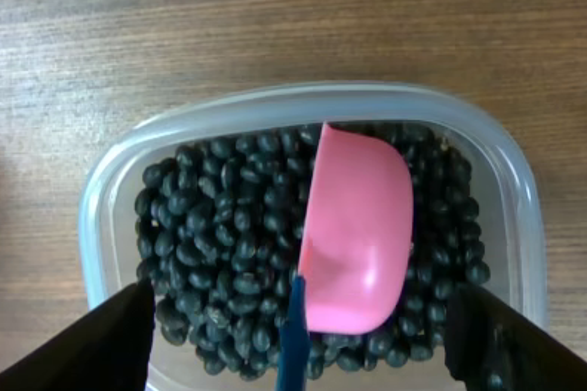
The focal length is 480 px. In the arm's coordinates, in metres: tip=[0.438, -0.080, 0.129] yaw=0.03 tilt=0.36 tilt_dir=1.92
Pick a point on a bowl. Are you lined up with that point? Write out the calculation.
Bowl: at (285, 105)
Going straight down, the gripper lands at: (329, 229)
Offset right in the picture ≈ -0.017 m
Offset up in the picture ≈ 0.039 m
Picture right, in the arm's axes = (cos(yaw), sin(yaw)) = (cos(0.03), sin(0.03)) = (1.000, 0.030)
Picture up, in the arm's axes = (-sin(yaw), cos(yaw)) = (-0.030, 1.000)
Move = offset right × picture right + offset up × picture up = -0.017 × (1.000, 0.030) + 0.039 × (-0.030, 1.000) = (-0.018, 0.038) m
New position = tip + move = (0.438, -0.080) + (-0.018, 0.038) = (0.420, -0.042) m
Length of the move = √((-0.018)² + 0.038²) = 0.042 m
Lined up (within 0.02 m)? 0.042 ≥ 0.02, so no
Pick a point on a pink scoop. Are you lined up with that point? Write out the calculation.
Pink scoop: at (357, 234)
Going straight down, the gripper lands at: (329, 229)
Offset right in the picture ≈ 0.008 m
Offset up in the picture ≈ -0.001 m
Picture right, in the arm's axes = (cos(yaw), sin(yaw)) = (cos(0.03), sin(0.03)) = (1.000, 0.030)
Picture up, in the arm's axes = (-sin(yaw), cos(yaw)) = (-0.030, 1.000)
Move = offset right × picture right + offset up × picture up = 0.008 × (1.000, 0.030) + (-0.001) × (-0.030, 1.000) = (0.008, -0.001) m
New position = tip + move = (0.438, -0.080) + (0.008, -0.001) = (0.446, -0.081) m
Length of the move = √(0.008² + (-0.001)²) = 0.008 m
Lined up (within 0.02 m)? 0.008 < 0.02, so yes
